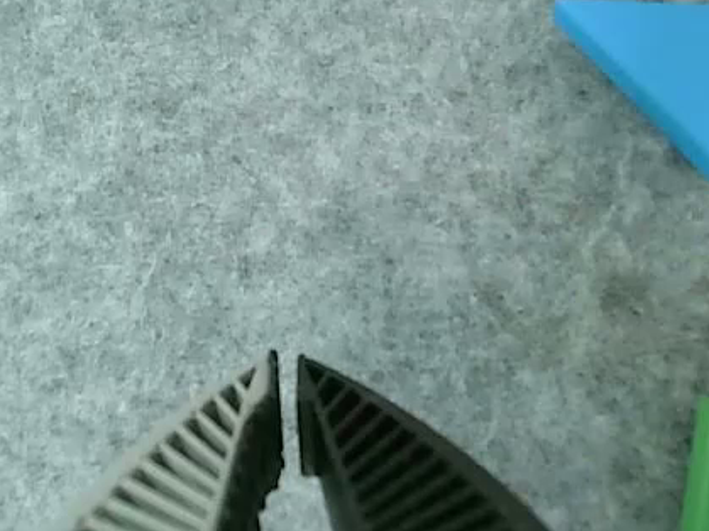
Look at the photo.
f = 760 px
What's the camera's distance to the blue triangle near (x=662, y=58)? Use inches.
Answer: about 6 inches
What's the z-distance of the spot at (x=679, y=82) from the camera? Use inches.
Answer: about 6 inches
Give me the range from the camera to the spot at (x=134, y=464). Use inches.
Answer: about 4 inches
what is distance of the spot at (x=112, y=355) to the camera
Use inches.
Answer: about 6 inches
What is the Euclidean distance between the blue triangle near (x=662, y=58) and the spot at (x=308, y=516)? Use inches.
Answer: about 4 inches
